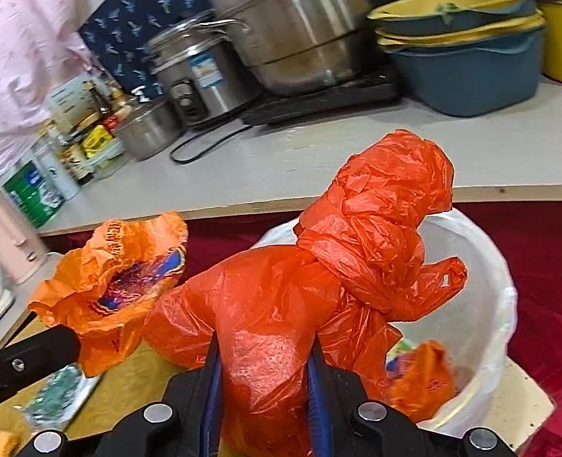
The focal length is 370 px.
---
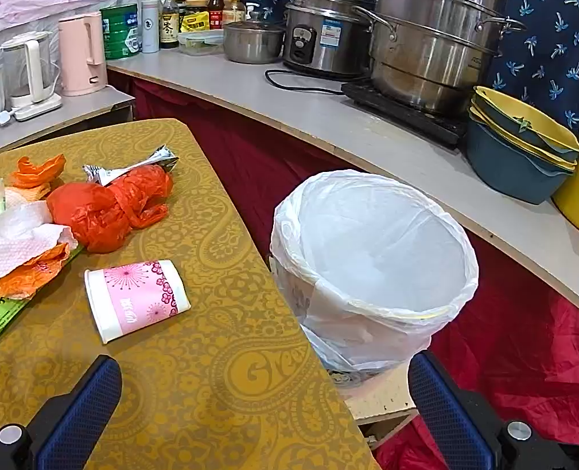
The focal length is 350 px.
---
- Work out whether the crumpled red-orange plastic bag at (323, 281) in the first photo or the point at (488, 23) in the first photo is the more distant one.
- Of the pair the crumpled red-orange plastic bag at (323, 281) in the first photo and the point at (488, 23) in the first photo, the one farther out is the point at (488, 23) in the first photo.
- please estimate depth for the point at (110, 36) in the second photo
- The camera sees the point at (110, 36) in the second photo at a depth of 892 mm.
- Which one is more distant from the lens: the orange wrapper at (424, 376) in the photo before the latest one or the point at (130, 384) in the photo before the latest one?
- Of the orange wrapper at (424, 376) in the photo before the latest one and the point at (130, 384) in the photo before the latest one, the camera is farther from the point at (130, 384) in the photo before the latest one.
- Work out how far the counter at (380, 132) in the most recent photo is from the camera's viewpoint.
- The depth of the counter at (380, 132) in the most recent photo is 644 mm.
